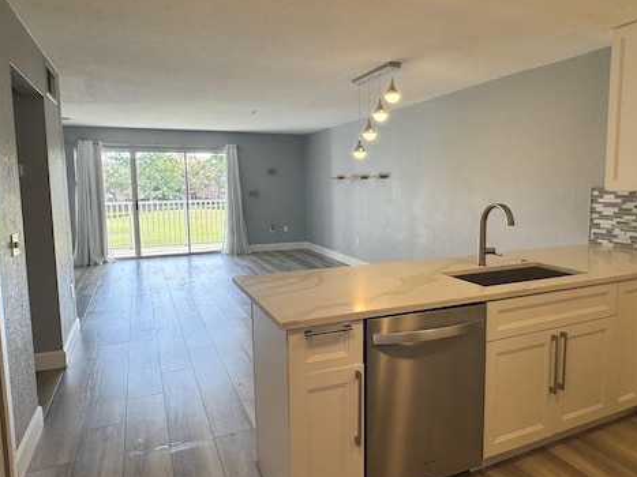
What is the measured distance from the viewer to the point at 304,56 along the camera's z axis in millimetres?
3455

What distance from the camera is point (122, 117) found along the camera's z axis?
6.95 m

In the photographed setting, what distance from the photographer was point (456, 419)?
1.98m

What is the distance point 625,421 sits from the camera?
2.47 meters

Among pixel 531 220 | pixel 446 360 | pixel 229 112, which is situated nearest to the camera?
pixel 446 360

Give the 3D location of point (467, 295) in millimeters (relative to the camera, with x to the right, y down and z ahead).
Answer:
(643, 243, 1936)

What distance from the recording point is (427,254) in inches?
211

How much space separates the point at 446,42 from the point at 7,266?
2.87 m

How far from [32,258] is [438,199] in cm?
381

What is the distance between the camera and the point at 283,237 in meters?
9.46

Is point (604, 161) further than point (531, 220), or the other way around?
point (531, 220)

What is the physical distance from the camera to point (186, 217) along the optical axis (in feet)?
29.2

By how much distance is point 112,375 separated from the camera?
11.3ft

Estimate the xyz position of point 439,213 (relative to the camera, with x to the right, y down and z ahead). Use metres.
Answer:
(1.38, -0.29, 5.08)

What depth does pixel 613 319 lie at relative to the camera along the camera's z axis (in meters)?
2.30

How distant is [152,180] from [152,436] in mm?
6677

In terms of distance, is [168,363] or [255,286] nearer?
[255,286]

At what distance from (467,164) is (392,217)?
172 cm

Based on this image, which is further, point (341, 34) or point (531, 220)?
point (531, 220)

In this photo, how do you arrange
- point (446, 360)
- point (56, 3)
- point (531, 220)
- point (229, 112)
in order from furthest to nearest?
1. point (229, 112)
2. point (531, 220)
3. point (56, 3)
4. point (446, 360)

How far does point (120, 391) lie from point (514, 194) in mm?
3475

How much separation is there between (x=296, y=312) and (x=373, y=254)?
516 centimetres

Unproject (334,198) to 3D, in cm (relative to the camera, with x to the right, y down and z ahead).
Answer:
(31, -71, 810)
